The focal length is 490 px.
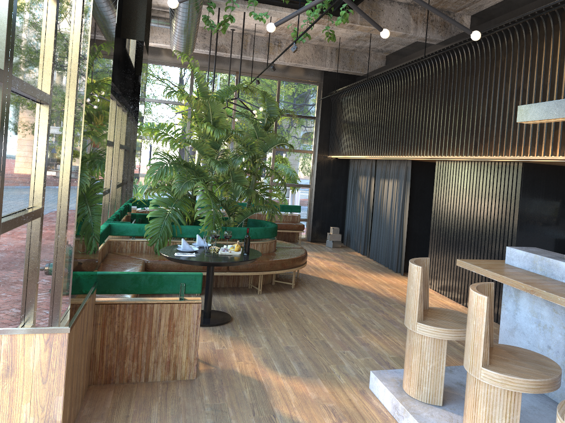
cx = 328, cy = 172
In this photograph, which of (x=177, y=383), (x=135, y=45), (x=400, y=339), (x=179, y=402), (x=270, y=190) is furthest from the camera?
(x=270, y=190)

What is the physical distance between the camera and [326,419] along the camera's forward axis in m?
3.46

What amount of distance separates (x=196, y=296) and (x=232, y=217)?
4.92ft

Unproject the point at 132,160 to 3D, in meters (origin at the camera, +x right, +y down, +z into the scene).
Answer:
(-2.62, -0.16, 6.52)

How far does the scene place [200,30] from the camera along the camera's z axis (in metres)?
9.97

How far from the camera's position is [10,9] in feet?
8.43

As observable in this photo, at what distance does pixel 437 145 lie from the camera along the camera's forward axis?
6.85 metres

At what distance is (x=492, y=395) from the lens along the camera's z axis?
2.77m

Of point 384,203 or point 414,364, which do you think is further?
point 384,203

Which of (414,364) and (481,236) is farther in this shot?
(481,236)

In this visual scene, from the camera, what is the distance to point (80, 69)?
271cm

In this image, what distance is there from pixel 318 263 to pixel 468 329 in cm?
624

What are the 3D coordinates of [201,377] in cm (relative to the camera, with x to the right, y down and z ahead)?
(-104, 167, 397)

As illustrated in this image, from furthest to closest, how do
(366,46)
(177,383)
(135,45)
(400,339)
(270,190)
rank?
1. (270,190)
2. (366,46)
3. (135,45)
4. (400,339)
5. (177,383)

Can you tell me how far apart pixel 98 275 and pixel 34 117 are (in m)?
1.53

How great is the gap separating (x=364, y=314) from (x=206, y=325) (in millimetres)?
1965

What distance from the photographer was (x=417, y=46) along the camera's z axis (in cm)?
976

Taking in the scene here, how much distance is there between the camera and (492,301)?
125 inches

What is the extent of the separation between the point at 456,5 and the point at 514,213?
3.52m

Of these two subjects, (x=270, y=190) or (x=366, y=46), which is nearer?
(x=366, y=46)

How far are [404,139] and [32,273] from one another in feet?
19.5

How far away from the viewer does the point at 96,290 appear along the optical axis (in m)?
3.72

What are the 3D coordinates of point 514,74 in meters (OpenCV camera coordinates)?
(2.04, -1.09, 5.40)
